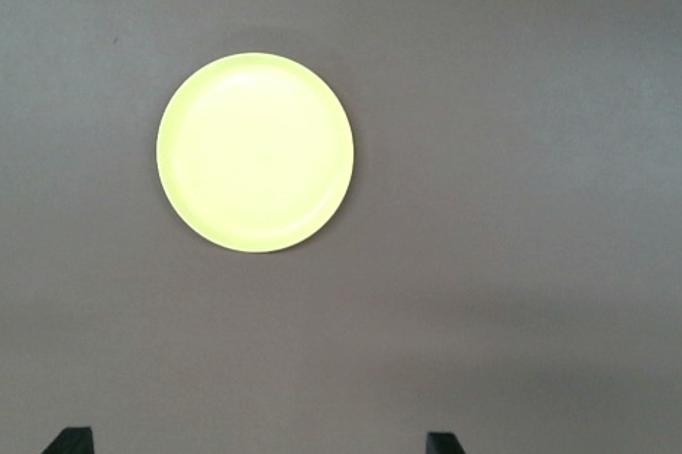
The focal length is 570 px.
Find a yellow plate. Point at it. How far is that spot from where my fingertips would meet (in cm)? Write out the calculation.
Where the fingertips would meet: at (265, 445), depth: about 16.4 cm
Yellow plate: at (254, 154), depth: about 53.8 cm
Forward = object depth - fingertip depth = 53.8 - 16.4 = 37.4 cm
Right of the fingertips: about -3.5 cm
Down from the fingertips: about -14.2 cm
Distance = sqrt(forward^2 + right^2 + down^2) = sqrt(37.4^2 + (-3.5)^2 + (-14.2)^2) = 40.2 cm
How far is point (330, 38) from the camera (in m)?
0.53
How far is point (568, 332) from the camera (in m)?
0.55
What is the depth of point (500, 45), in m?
0.52
